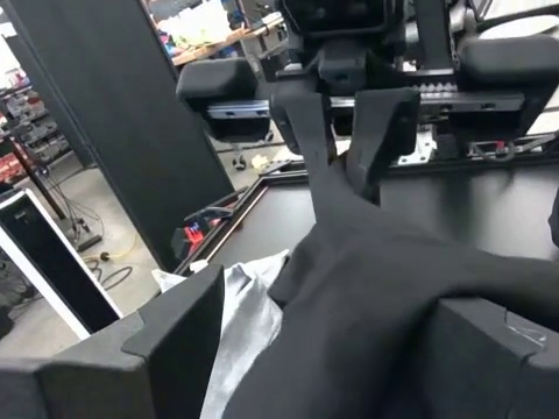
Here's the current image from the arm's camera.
left or right the black towel at (410, 290): Right
depth to the black towel at (410, 290): 86 mm
